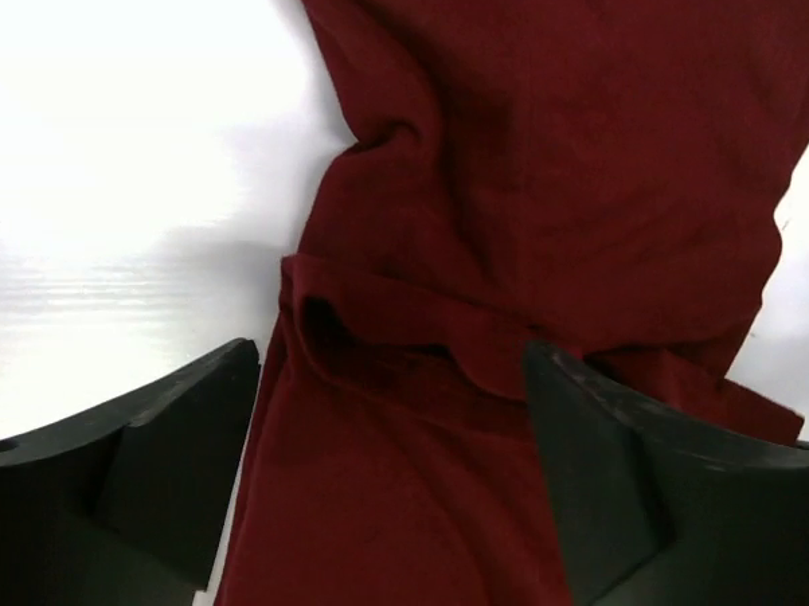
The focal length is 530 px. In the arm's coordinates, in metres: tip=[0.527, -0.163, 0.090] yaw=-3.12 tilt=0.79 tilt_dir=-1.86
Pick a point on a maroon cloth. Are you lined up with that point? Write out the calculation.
Maroon cloth: pixel (585, 132)
Spot straight below the gripper: (357, 318)
Error right in the picture ≈ 0.089 m
Error up in the picture ≈ 0.068 m
Picture right, in the arm's axes = (cos(yaw), sin(yaw)) = (cos(-3.12), sin(-3.12)) = (-1.000, -0.022)
Picture up, in the arm's axes = (-sin(yaw), cos(yaw)) = (0.022, -1.000)
Move = error right · picture right + error up · picture up = 0.089 · (-1.000, -0.022) + 0.068 · (0.022, -1.000) = (-0.088, -0.070) m
Target = tip + move = (0.527, -0.163) + (-0.088, -0.070) = (0.439, -0.233) m
Distance to move = √((-0.088)² + (-0.070)²) = 0.112 m
Lined up (within 0.02 m)? 0.112 ≥ 0.02, so no
